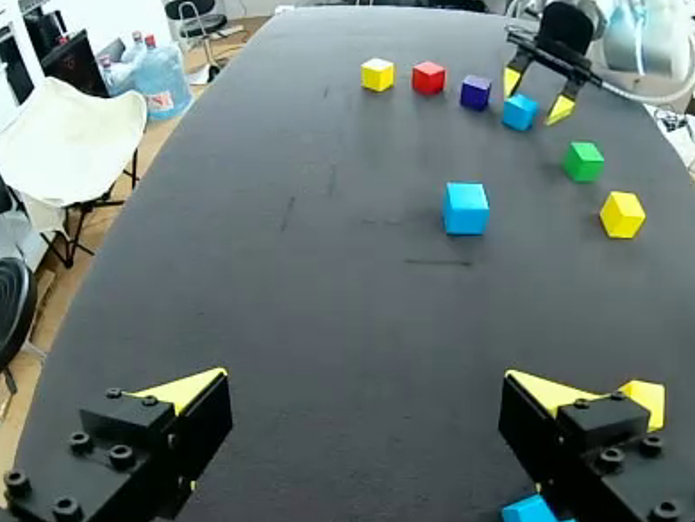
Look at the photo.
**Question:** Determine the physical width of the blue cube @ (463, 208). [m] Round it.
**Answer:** 0.04

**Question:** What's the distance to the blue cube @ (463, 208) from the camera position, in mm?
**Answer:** 281

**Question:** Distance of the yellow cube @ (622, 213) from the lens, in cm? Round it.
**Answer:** 27

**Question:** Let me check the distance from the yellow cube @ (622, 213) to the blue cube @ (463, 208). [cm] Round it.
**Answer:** 15

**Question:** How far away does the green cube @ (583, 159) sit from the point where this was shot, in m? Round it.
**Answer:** 0.32

